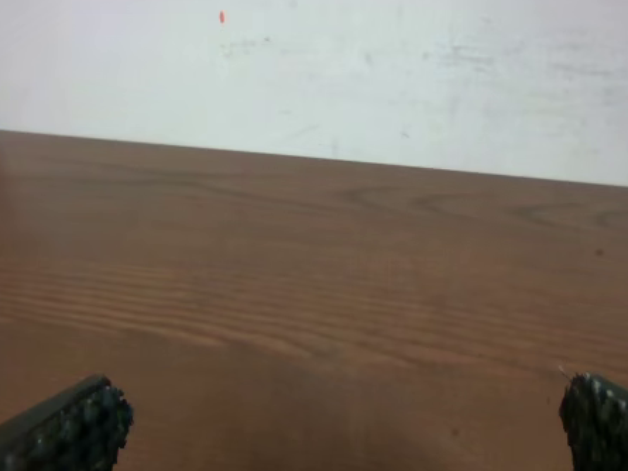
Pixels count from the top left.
<question>Tell me if the surface at <83, 406> is beyond 1 in from the camera. Write 1 for yes and 0 for no.</question>
<answer>1</answer>
<question>distance from camera to the surface at <549, 219>?</question>
<answer>Along the camera's viewing axis, the surface at <549, 219> is 19.6 in out.</answer>
<question>What is the distance between the surface at <240, 130> and the surface at <83, 406>, measured point to point?</question>
<answer>Going straight from the surface at <240, 130> to the surface at <83, 406> covers 22.2 in.</answer>
<question>Can you tell how far the surface at <16, 134> is from the camera?</question>
<answer>The distance from the camera to the surface at <16, 134> is 26.2 in.</answer>
<question>Is the surface at <373, 27> located more distant from the camera compared to the surface at <6, 68>? Write 1 for yes and 0 for no.</question>
<answer>0</answer>
